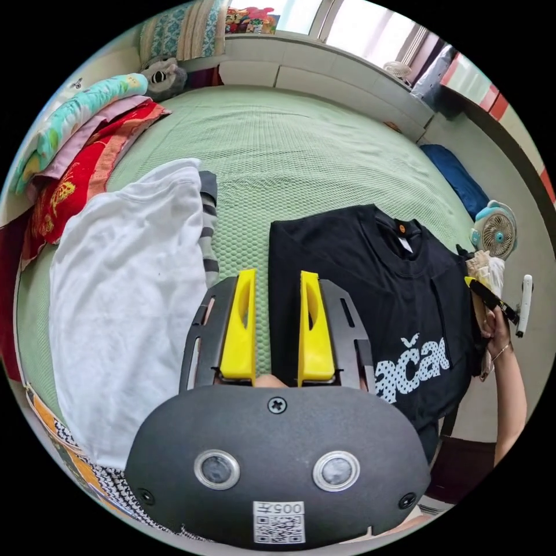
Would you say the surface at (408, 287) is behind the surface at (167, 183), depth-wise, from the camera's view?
yes
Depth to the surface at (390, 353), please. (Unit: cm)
about 20.2 cm
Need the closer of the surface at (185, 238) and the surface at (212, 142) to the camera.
the surface at (185, 238)
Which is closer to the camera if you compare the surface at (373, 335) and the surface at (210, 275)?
the surface at (210, 275)
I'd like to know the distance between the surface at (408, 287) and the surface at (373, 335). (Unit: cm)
about 12.2 cm
